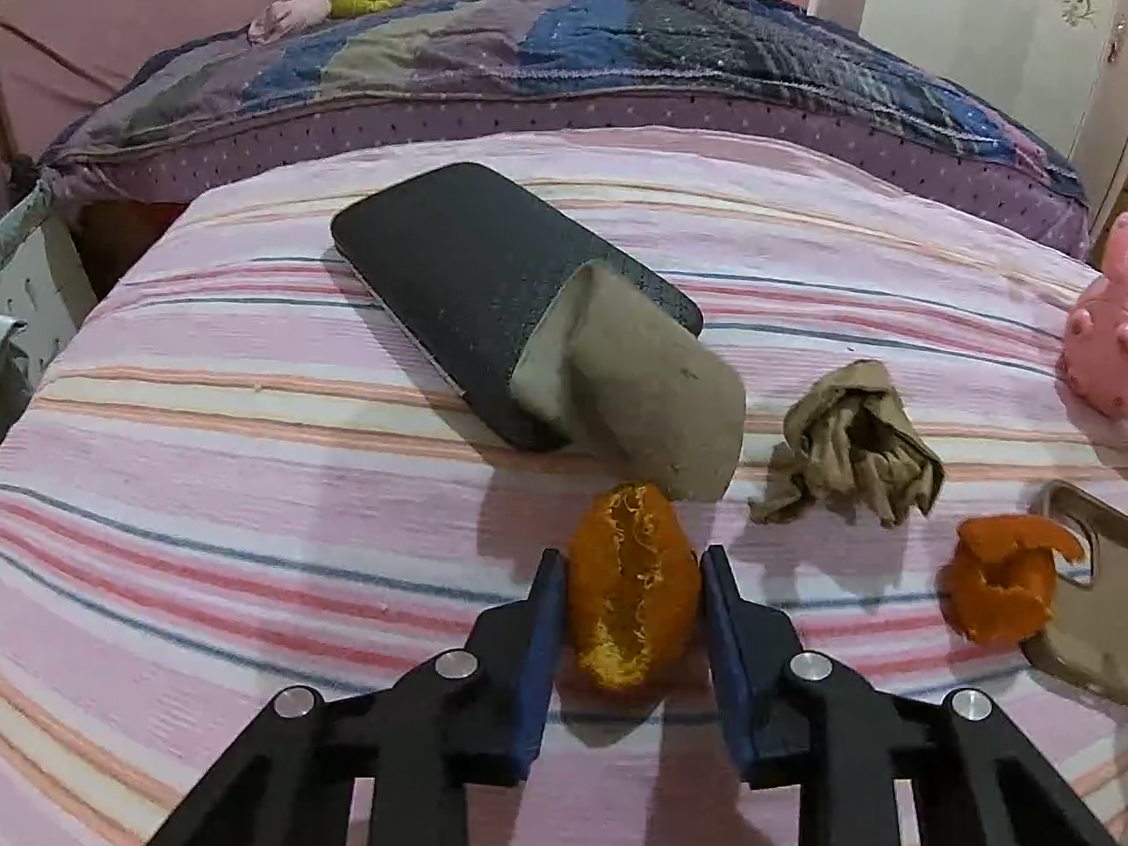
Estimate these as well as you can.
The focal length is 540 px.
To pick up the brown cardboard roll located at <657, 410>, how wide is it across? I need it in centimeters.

3.7 cm.

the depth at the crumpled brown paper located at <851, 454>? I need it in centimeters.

13.0 cm.

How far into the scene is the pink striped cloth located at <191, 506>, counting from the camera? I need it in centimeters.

12.2 cm.

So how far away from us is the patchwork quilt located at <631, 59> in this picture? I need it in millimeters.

601 mm.

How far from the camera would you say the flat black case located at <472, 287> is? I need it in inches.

6.9 in.

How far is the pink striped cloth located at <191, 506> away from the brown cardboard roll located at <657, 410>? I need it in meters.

0.140 m.

